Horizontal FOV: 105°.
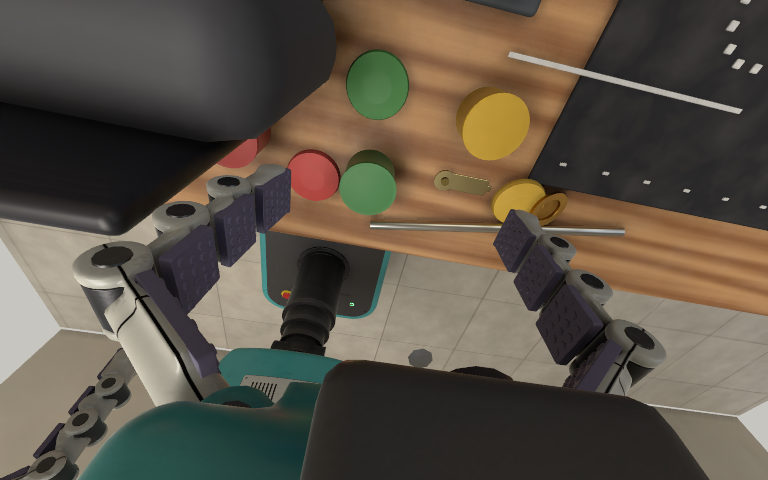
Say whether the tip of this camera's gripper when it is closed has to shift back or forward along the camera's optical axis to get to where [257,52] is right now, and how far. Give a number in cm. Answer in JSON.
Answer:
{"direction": "back", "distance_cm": 2.7}

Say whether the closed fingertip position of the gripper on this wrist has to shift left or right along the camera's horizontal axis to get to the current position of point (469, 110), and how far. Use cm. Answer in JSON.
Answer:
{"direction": "right", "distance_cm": 7.7}

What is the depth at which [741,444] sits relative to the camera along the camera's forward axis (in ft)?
6.654

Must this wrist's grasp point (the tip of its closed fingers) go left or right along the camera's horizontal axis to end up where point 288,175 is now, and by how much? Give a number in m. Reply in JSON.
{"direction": "left", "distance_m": 0.046}

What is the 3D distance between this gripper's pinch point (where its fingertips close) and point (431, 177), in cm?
23.7

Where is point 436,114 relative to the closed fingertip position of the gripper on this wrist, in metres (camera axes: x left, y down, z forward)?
(-0.054, -0.121, 0.179)

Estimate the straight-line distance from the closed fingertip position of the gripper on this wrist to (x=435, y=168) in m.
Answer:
0.234

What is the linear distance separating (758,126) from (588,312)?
0.436m

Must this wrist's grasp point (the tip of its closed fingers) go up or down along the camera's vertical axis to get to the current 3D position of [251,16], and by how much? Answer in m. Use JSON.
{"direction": "up", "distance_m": 0.070}

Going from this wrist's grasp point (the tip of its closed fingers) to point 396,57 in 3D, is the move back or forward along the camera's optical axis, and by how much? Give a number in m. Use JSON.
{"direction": "forward", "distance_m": 0.144}

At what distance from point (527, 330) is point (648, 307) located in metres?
0.606

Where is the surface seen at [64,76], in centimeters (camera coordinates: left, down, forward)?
(12.5, -6.4, 11.6)

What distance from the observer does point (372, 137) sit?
343mm

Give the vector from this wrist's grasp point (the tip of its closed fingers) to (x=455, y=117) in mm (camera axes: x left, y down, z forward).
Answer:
(-75, -119, 181)

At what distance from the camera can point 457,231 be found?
401mm

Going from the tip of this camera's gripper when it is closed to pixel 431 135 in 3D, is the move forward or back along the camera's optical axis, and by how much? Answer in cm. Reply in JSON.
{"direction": "forward", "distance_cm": 19.2}

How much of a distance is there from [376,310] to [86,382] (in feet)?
5.113

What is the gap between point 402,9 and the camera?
275 mm

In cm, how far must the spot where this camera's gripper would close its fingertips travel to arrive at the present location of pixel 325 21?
17.0

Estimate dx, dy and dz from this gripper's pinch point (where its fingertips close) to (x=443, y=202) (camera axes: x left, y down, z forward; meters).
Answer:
(-0.074, -0.032, 0.242)
